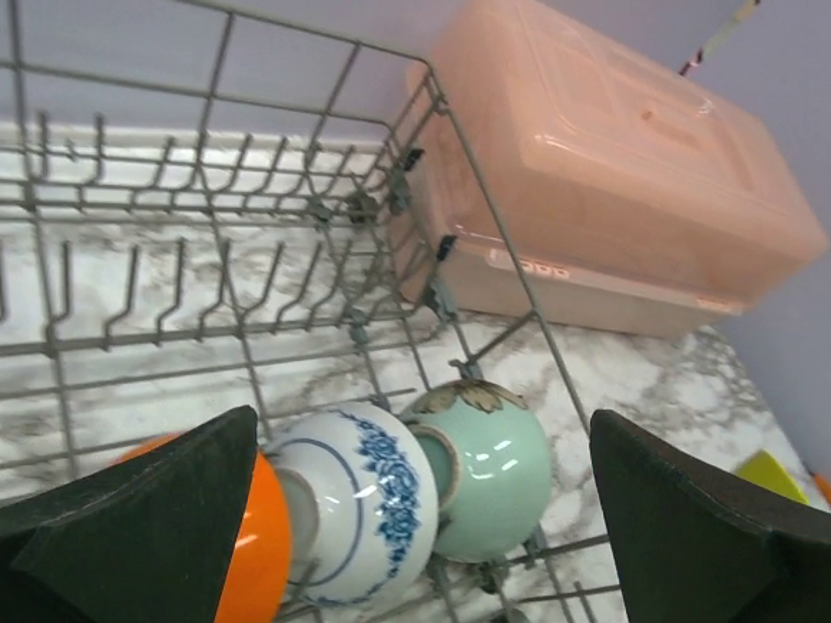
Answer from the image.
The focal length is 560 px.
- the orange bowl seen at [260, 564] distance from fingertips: 5.6 inches.
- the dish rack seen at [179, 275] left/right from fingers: 7.3 inches to the left.
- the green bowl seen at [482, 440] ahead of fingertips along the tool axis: 3.6 inches.
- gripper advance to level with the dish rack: 8.6 inches.
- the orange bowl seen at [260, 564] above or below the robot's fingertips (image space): Below.
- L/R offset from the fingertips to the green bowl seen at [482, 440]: 1.1 inches to the right.
